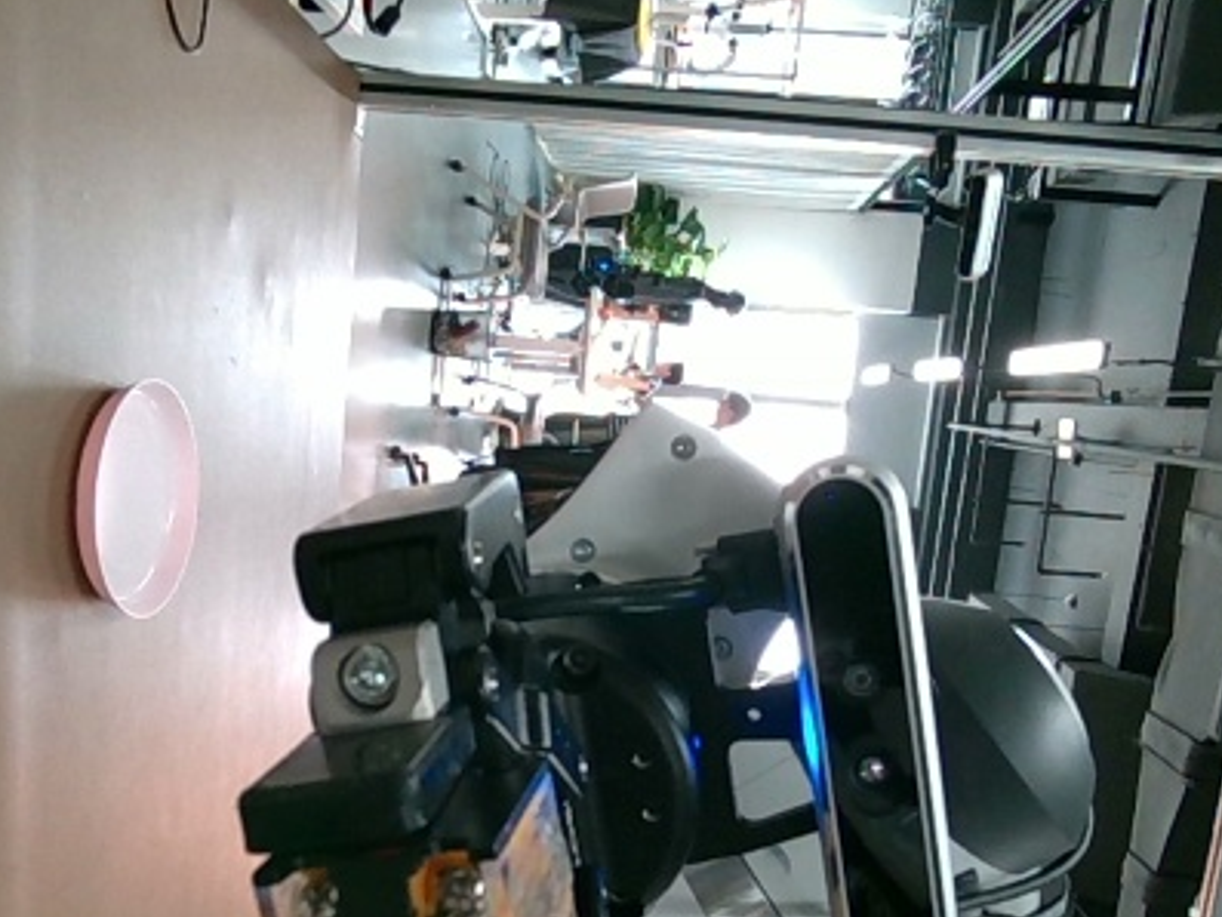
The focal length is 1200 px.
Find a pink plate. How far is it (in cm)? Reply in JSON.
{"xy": [136, 469], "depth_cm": 85.1}
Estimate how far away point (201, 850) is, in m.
1.090
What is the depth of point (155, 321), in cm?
88.1
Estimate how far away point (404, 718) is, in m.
0.168
